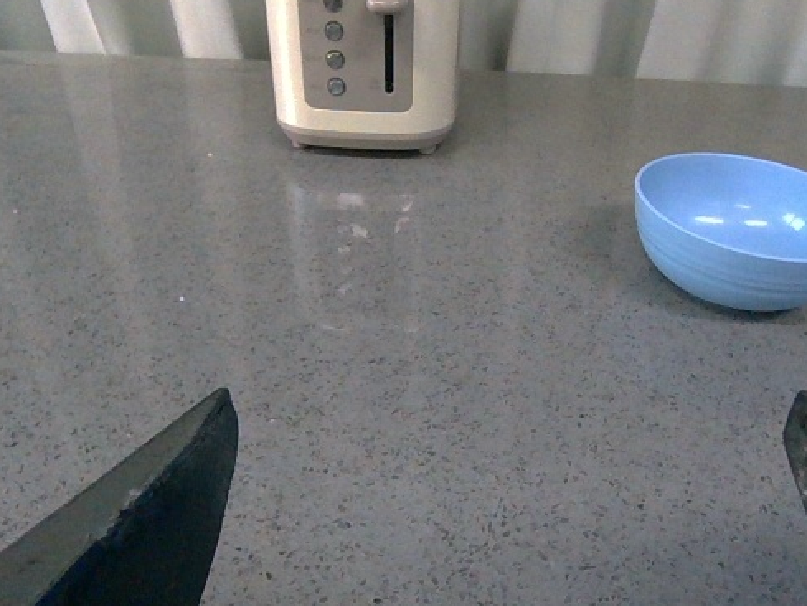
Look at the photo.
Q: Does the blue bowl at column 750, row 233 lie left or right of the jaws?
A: Right for the blue bowl at column 750, row 233.
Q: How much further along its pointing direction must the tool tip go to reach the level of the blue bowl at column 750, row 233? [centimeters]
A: 30.8 cm.
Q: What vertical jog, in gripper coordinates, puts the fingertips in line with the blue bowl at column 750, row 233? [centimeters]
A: It's 12.2 cm down in the gripper's frame.
